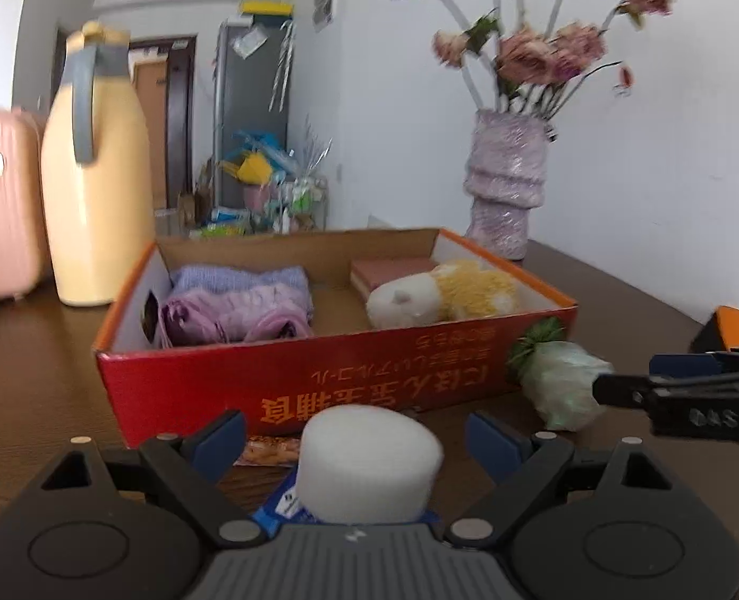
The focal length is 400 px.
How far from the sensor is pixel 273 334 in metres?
0.248

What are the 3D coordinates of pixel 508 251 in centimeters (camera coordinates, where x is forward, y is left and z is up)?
(61.8, -22.7, 8.0)

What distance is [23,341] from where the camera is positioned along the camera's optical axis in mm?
281

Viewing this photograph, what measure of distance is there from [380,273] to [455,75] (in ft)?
2.973

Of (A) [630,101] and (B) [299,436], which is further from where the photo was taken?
(A) [630,101]

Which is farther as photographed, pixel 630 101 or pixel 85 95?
pixel 630 101

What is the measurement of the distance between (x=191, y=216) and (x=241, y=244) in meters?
3.540

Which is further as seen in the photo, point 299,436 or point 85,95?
point 85,95

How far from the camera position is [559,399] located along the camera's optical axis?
23.2cm

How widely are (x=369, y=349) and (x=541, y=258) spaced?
550 mm

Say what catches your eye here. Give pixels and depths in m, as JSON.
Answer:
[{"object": "red cardboard box", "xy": [307, 371], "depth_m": 0.212}, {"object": "white-and-yellow plush toy", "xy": [440, 294], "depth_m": 0.338}, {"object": "yellow thermos jug", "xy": [95, 174], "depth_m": 0.316}, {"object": "blue packet", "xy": [286, 504], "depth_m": 0.155}, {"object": "white foam roll", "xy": [368, 466], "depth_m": 0.129}]

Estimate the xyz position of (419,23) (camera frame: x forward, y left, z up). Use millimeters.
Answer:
(1104, -176, 944)

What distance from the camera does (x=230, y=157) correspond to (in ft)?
8.626

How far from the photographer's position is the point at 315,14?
1.909m

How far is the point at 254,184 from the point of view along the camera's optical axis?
248.8cm

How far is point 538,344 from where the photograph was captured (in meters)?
0.268

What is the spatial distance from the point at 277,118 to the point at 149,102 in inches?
91.03

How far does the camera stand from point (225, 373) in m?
0.193
